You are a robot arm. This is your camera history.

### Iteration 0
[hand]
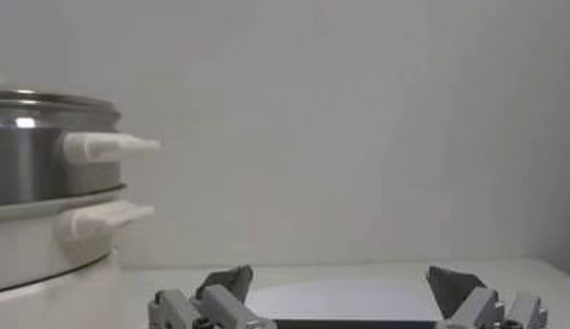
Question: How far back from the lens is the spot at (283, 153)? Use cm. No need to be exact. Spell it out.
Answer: Seventy-one centimetres

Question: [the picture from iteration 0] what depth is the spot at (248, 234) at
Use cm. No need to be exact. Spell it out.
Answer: Seventy-two centimetres


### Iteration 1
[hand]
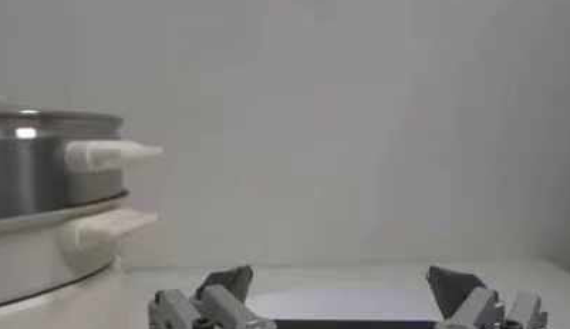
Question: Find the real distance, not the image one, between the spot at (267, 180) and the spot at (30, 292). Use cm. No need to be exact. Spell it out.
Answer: Forty centimetres

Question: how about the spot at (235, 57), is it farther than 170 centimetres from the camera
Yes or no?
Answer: No

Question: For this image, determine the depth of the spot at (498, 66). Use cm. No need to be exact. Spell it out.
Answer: Sixty-five centimetres

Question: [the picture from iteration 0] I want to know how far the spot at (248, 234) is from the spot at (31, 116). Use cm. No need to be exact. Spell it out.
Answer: Forty-one centimetres

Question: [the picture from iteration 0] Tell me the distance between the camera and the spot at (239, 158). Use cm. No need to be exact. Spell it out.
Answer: Seventy-one centimetres

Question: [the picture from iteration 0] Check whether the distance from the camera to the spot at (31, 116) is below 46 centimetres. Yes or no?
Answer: Yes

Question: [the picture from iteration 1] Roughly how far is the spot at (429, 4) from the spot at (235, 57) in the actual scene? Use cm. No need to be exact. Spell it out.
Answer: Twenty-nine centimetres

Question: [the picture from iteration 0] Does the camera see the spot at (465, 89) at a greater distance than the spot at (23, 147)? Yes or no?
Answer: Yes

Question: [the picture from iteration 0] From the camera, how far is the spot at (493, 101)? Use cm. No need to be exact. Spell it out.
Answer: Sixty-six centimetres

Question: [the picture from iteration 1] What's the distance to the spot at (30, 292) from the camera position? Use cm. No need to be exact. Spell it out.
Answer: Thirty-five centimetres

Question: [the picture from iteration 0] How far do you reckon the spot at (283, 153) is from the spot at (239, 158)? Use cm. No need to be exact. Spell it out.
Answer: Seven centimetres

